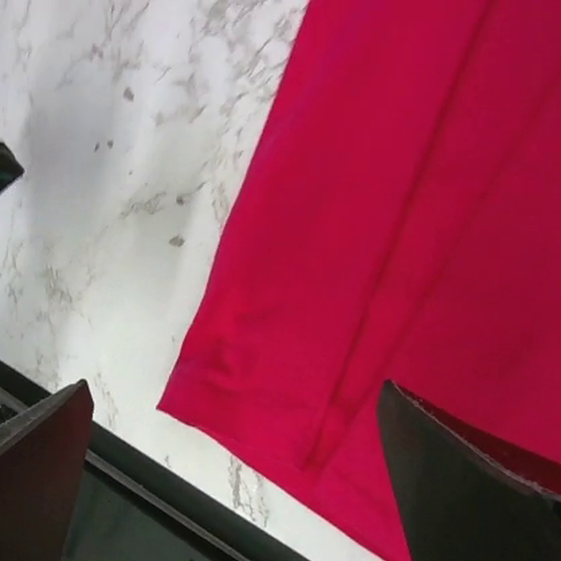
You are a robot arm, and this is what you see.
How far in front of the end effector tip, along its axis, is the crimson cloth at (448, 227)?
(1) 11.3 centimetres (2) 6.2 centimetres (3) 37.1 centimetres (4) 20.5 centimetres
(1) 11.3 centimetres

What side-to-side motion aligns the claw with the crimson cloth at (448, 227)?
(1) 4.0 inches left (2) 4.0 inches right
(2) 4.0 inches right

